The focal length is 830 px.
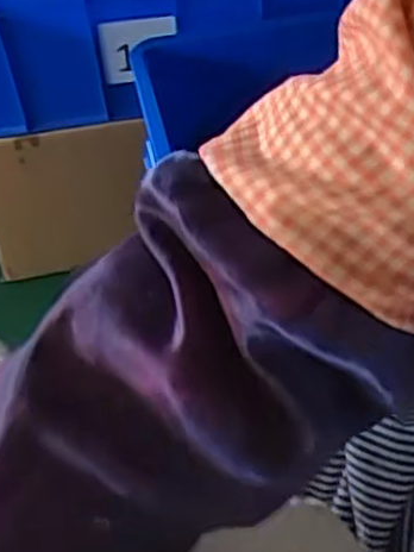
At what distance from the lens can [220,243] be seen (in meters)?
0.27

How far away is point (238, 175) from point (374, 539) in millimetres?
288

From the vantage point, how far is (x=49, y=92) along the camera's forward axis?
3.799ft

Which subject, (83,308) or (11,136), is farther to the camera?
(11,136)

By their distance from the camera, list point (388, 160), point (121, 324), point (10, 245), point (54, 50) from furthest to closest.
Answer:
point (10, 245), point (54, 50), point (121, 324), point (388, 160)

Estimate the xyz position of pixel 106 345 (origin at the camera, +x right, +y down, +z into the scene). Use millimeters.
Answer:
(-33, 22, 285)

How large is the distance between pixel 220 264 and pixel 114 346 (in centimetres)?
4.6

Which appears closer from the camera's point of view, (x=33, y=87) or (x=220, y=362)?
(x=220, y=362)

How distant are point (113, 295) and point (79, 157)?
98.0cm

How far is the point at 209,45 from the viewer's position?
1.02 metres

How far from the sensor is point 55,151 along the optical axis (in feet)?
4.00

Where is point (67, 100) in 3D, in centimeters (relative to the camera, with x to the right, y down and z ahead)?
(-19.9, -25.0, 118.1)

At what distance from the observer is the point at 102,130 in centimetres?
120.3

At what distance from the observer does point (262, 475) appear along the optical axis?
0.29 metres

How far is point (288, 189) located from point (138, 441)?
0.316 ft

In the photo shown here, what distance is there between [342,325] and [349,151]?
2.21 inches

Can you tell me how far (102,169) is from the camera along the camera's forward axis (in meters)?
1.27

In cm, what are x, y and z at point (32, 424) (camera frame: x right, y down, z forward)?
(-5.4, 4.5, 27.6)

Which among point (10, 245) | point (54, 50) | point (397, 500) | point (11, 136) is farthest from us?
point (10, 245)

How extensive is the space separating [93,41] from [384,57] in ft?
2.96

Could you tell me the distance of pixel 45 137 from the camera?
1191 millimetres

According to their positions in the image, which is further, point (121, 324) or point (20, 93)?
point (20, 93)

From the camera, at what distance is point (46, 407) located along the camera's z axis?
0.28 metres
